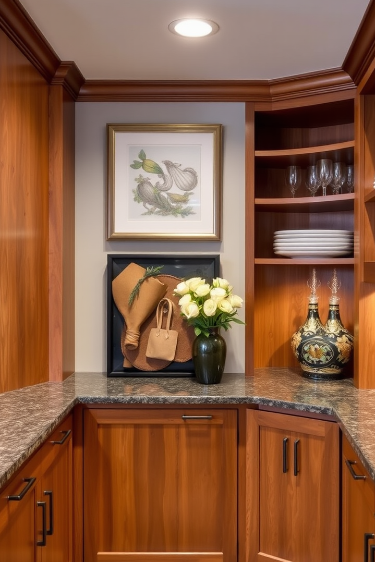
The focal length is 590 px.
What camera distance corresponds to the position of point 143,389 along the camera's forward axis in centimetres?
268

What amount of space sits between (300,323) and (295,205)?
2.12ft

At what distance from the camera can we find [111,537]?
102 inches

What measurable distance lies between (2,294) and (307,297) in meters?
1.60

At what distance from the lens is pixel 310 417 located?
7.90 feet

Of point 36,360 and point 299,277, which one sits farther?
point 299,277

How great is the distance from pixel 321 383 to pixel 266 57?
152 centimetres

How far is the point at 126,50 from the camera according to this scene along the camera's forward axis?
8.44ft

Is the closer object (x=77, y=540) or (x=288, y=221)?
(x=77, y=540)

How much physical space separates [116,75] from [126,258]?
903 mm

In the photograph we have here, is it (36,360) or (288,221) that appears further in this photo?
(288,221)

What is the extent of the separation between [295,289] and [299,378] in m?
0.51

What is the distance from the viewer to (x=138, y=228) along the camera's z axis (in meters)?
3.04

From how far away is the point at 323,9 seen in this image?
2.16 metres

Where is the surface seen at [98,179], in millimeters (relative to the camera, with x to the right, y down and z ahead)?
(-459, -528, 3092)

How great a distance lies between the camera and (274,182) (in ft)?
10.7

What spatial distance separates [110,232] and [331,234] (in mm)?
1107

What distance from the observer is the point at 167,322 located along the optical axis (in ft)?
9.81

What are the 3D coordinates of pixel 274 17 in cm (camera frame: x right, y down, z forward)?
(33, -100, 224)

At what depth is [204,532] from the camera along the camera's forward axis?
258cm

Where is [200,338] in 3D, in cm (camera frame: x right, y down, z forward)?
(6, 27, 278)
